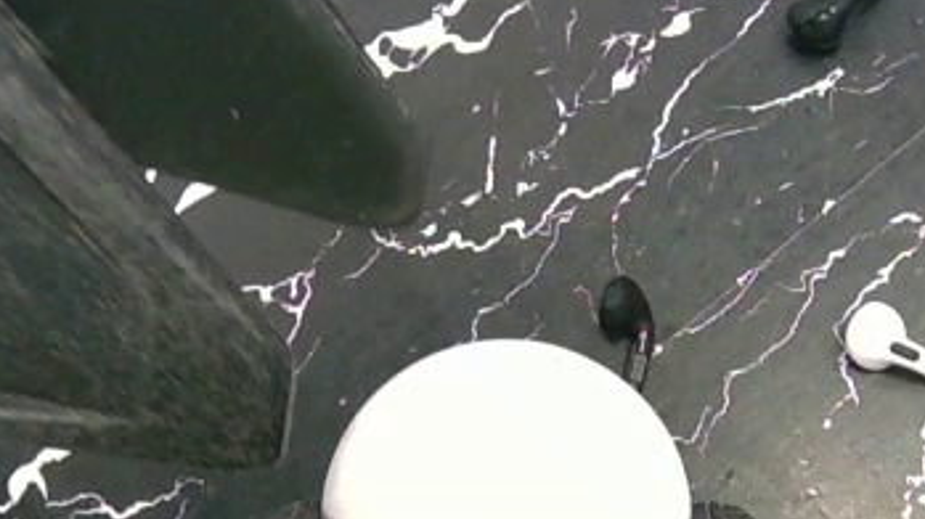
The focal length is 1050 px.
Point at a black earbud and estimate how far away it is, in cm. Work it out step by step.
Pixel: (624, 308)
Opposite edges: (607, 281), (648, 364)
Apparent size = sqrt((648 - 607)**2 + (364 - 281)**2) = 93 px
Actual size ~ 2.5 cm
Distance from the camera = focal length * actual size / apparent size = 1050 * 2.5 / 93 = 28.2 cm
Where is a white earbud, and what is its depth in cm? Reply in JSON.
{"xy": [875, 340], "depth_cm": 25.6}
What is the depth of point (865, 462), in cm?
26.2
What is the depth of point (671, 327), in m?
0.278
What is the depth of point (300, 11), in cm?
13.6
